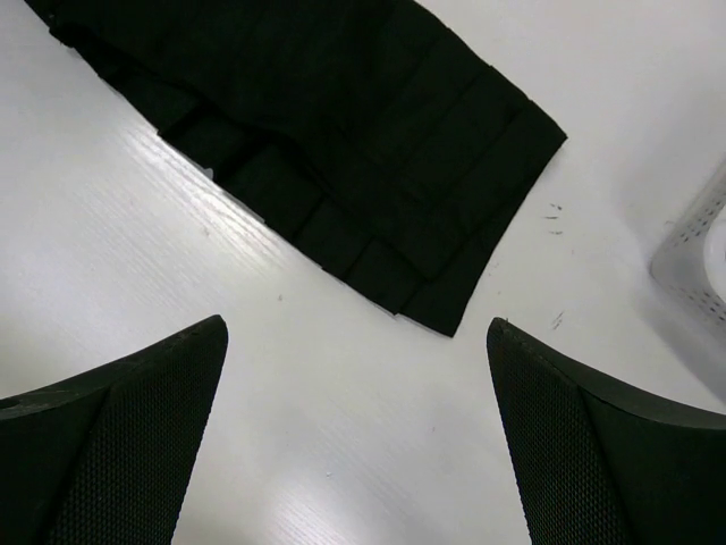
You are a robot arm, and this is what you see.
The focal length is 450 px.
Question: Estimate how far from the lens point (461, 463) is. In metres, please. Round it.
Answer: ~0.36 m

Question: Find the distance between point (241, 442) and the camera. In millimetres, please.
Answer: ~332 mm

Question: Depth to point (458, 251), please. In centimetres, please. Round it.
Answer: ~36 cm

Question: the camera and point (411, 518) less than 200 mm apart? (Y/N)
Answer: N

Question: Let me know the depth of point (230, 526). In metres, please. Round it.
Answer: ~0.33 m

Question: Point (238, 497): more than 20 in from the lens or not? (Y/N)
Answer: N

